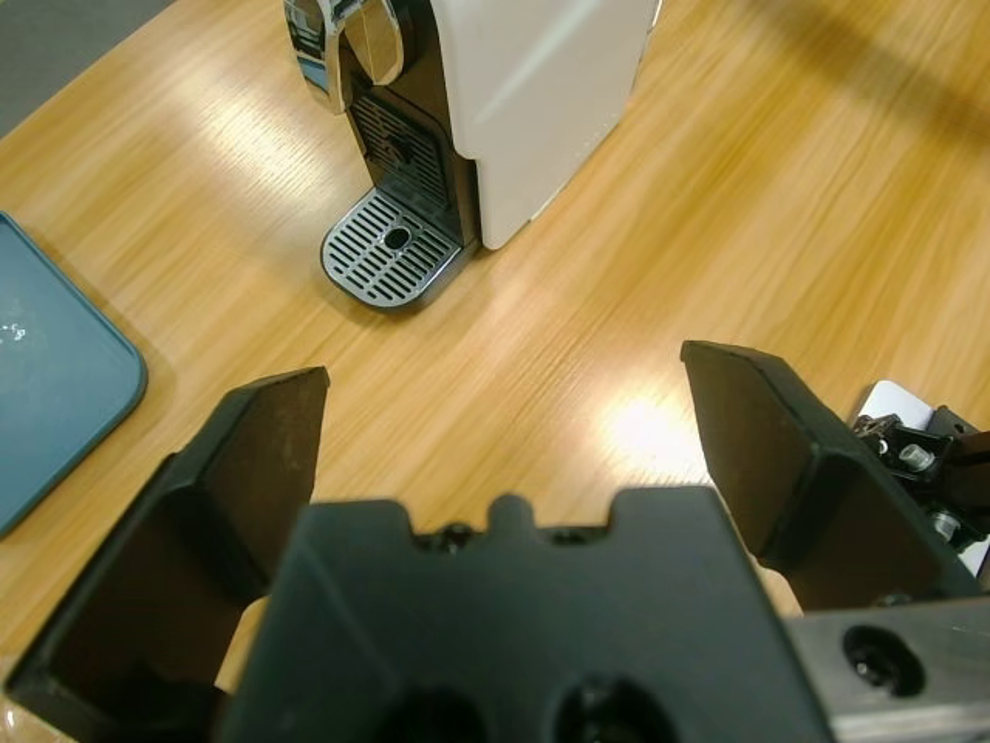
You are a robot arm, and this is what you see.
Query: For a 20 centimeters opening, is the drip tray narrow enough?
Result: Yes.
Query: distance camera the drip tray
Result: That's 32.2 centimeters.
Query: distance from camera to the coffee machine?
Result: I'd say 21.6 centimeters.
